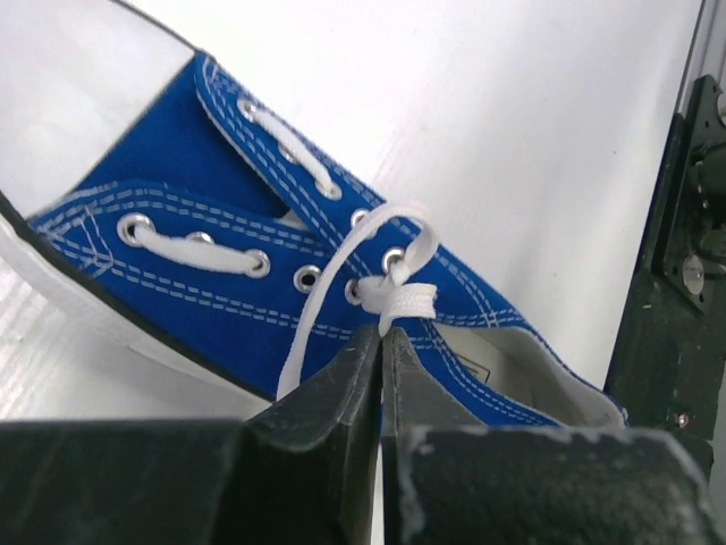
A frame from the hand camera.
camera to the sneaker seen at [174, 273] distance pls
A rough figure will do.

Somewhere near 150 mm.

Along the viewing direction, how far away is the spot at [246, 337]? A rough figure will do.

That's 162 mm.

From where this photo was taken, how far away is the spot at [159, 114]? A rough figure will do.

It's 145 mm away.

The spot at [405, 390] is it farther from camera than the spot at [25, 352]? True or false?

false

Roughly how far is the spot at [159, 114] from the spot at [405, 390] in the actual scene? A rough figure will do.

Approximately 108 mm.

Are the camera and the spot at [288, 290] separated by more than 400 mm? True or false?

false

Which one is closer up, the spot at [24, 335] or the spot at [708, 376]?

The closer one is the spot at [24, 335].

